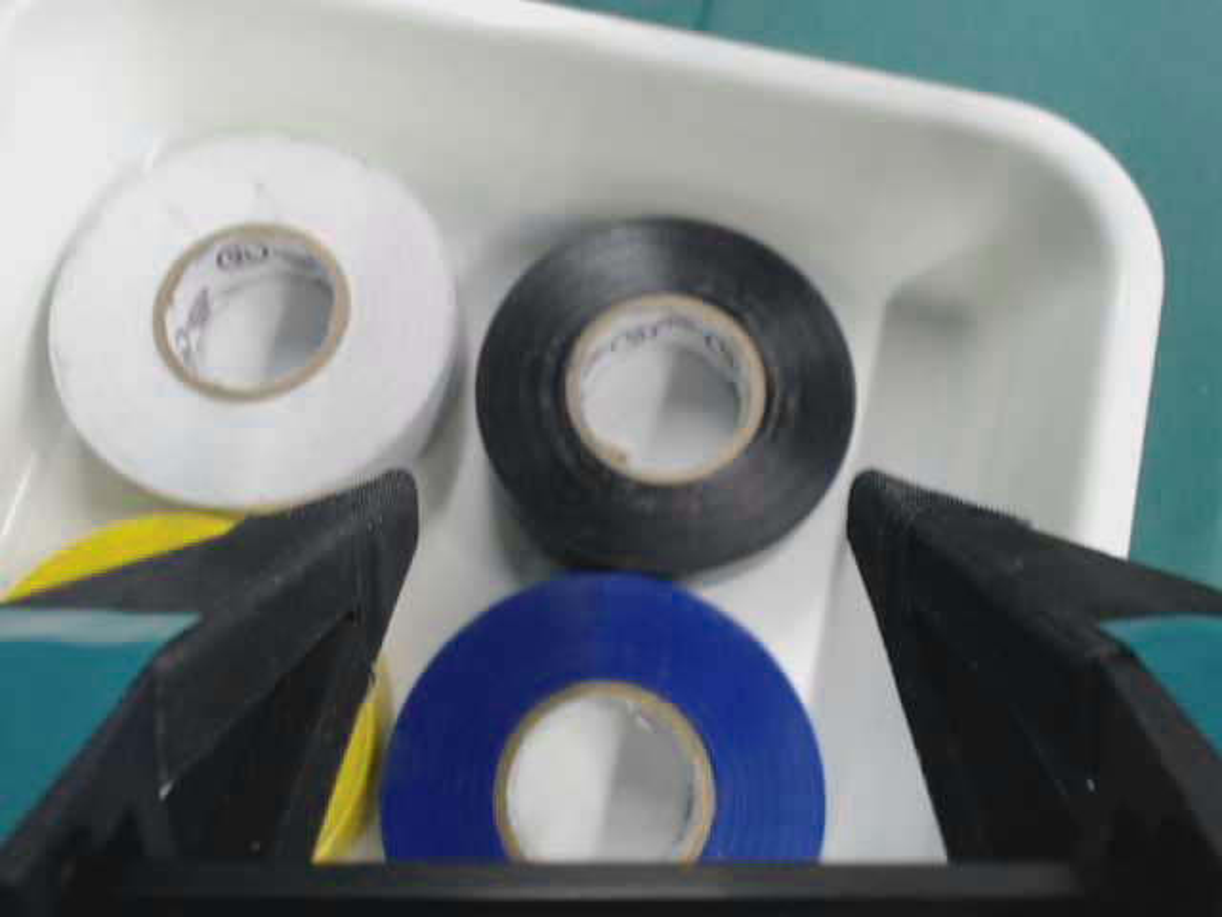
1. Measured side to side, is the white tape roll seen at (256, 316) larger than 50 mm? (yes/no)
Yes
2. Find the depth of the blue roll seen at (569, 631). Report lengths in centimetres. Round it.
20
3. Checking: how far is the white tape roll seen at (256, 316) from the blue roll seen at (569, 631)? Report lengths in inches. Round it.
3
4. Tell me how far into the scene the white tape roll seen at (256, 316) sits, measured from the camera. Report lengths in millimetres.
229
